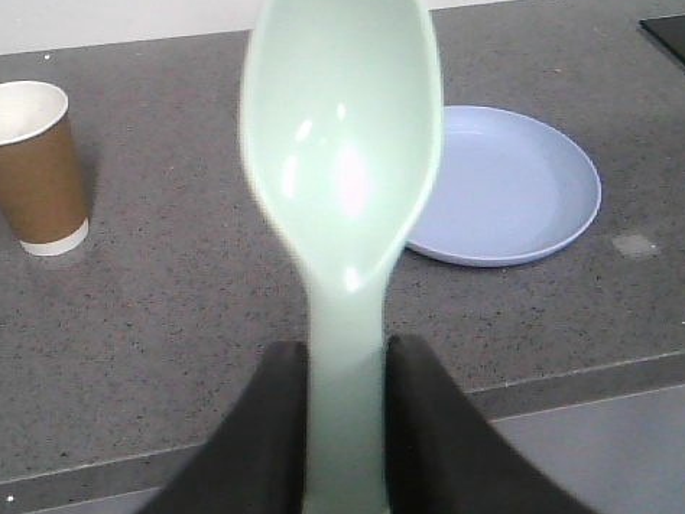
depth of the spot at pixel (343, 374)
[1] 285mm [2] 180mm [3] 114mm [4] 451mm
3
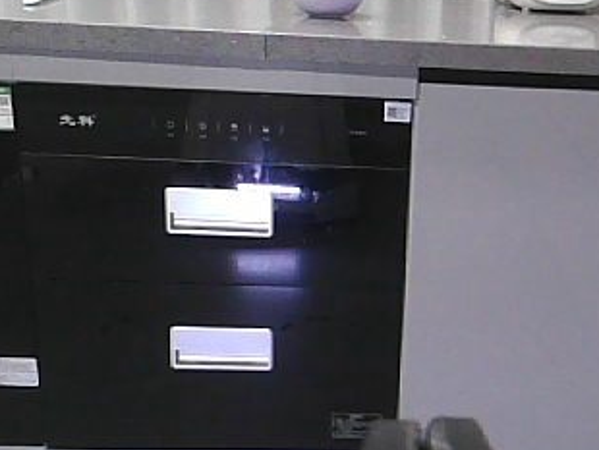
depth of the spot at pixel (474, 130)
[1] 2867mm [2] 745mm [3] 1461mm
3
